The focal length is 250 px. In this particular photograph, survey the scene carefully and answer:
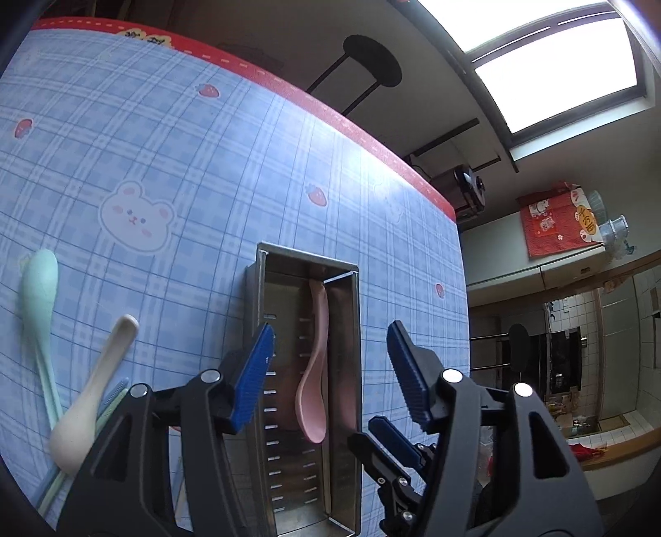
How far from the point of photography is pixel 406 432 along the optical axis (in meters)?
0.285

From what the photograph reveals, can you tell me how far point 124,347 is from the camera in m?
0.127

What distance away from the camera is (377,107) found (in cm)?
103.9

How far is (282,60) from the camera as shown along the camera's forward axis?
0.785 metres

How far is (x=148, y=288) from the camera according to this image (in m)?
0.154

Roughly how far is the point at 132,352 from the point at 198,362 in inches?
2.10

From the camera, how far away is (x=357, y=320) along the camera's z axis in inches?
8.65

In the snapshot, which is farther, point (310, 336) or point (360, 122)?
point (360, 122)

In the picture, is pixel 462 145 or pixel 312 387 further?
pixel 462 145

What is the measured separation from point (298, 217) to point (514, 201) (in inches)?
77.00

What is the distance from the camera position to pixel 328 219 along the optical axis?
29.0 cm

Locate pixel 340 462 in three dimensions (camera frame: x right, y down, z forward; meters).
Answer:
(0.008, 0.185, 0.188)

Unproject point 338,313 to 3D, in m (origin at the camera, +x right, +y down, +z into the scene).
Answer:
(0.007, 0.044, 0.231)

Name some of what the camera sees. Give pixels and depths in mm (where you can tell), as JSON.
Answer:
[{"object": "cream spoon", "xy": [95, 393]}, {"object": "mint spoon", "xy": [39, 281]}, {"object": "pink spoon", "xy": [316, 372], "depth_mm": 210}, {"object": "long steel tray", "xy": [258, 298], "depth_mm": 170}]

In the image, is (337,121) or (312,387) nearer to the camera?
(312,387)

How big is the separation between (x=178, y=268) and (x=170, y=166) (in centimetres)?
9.4

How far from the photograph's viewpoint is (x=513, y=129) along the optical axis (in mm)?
1134

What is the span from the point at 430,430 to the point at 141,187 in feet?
0.793
